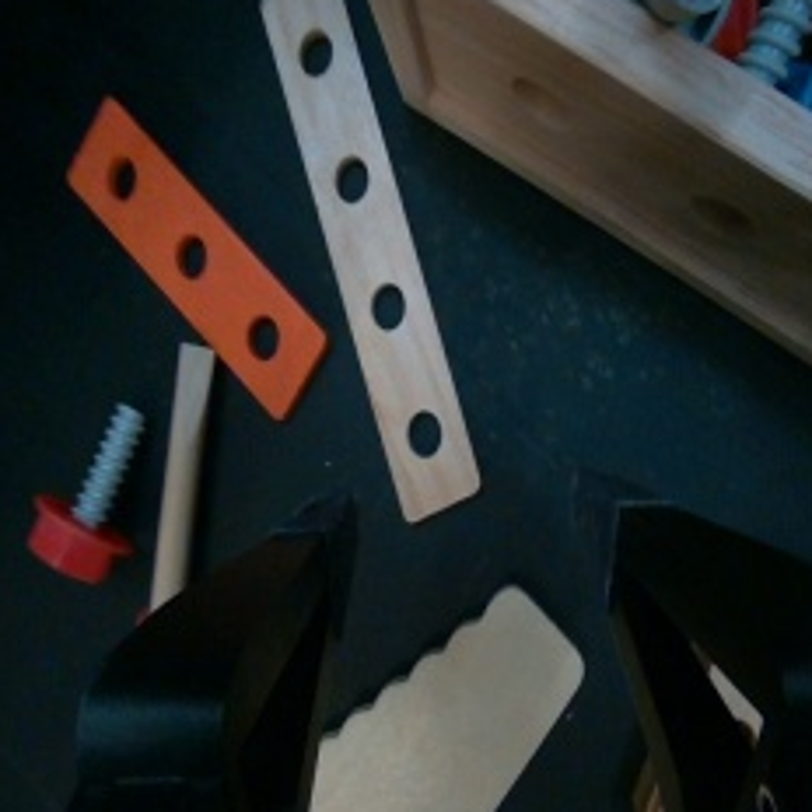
A grasp on the orange strip requires a jaw opening of about 30 millimetres.
